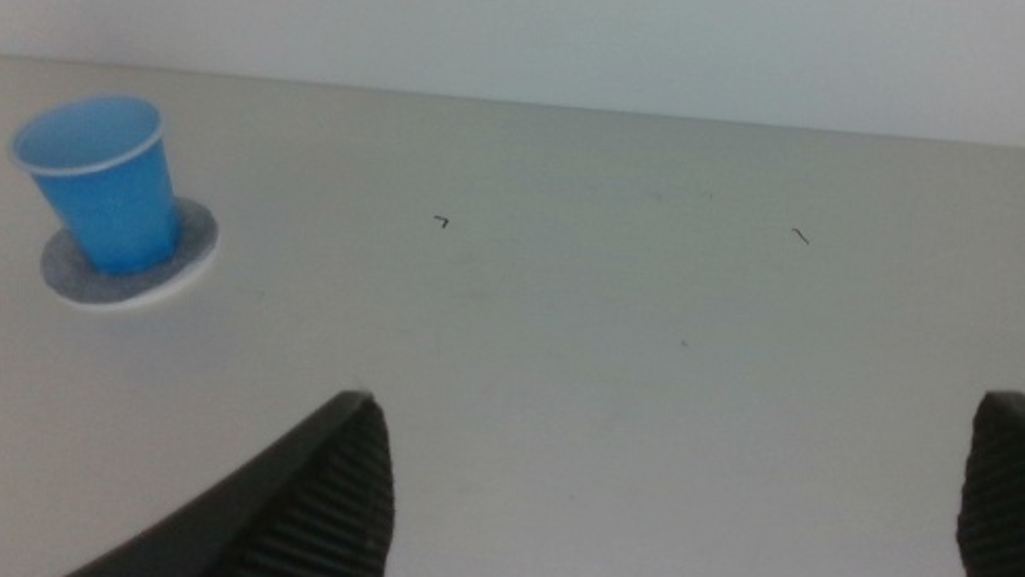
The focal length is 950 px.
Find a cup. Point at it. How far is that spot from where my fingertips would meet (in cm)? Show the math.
Where the fingertips would meet: pixel (687, 454), depth ≈ 11.9 cm
Cup: pixel (108, 183), depth ≈ 46.2 cm
Ahead = object depth - fingertip depth = 46.2 - 11.9 = 34.3 cm
Right of the fingertips ≈ -26.1 cm
Down from the fingertips ≈ -4.0 cm
Total distance = √(ahead² + right² + down²) = √(34.3² + (-26.1)² + (-4.0)²) = 43.3 cm
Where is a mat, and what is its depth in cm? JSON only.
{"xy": [116, 284], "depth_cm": 49.3}
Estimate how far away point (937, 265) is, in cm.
53.6
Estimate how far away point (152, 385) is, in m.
0.444
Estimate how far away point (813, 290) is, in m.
0.516
